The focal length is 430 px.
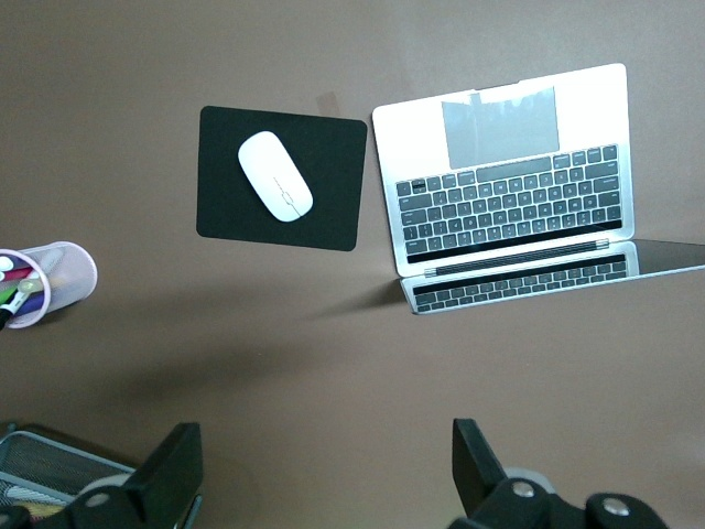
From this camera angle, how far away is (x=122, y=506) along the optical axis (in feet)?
0.33

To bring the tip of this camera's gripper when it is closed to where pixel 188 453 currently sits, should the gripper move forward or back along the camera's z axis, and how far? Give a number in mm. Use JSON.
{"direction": "back", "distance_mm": 25}

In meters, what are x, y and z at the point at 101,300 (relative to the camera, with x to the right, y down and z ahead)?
(-0.342, 0.042, 0.571)

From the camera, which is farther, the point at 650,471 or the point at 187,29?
the point at 650,471

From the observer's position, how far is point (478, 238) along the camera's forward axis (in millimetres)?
539

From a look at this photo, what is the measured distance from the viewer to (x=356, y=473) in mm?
611

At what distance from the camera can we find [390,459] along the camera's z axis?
1.986ft

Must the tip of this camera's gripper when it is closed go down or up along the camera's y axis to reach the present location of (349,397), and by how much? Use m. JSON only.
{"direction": "down", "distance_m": 0.114}

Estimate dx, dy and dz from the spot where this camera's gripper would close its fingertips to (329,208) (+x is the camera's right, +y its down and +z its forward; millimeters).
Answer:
(-23, -139, 377)

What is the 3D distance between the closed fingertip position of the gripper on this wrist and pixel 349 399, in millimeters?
441

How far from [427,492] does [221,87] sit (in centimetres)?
61.4

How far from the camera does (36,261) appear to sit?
481 millimetres

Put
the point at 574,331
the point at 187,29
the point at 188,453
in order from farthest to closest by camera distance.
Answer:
the point at 574,331 → the point at 187,29 → the point at 188,453

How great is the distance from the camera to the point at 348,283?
56.0 cm

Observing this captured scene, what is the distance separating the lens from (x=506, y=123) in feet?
1.69

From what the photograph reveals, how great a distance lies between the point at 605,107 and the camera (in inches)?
20.01

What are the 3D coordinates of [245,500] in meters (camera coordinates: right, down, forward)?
(-0.163, 0.341, 0.623)

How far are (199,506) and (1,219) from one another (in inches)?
18.95

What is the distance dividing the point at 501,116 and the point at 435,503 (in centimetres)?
53.8

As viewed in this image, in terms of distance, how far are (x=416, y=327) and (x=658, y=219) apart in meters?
0.33

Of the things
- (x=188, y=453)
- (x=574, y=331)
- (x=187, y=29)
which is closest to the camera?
(x=188, y=453)

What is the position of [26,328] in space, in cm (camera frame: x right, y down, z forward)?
(-45.2, 8.2, 58.1)

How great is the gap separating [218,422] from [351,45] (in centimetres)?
52.7

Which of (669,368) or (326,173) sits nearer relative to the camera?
(326,173)

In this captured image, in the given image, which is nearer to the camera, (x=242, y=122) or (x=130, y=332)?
(x=242, y=122)

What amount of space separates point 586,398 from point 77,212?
0.72 m

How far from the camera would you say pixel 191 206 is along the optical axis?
1.788ft
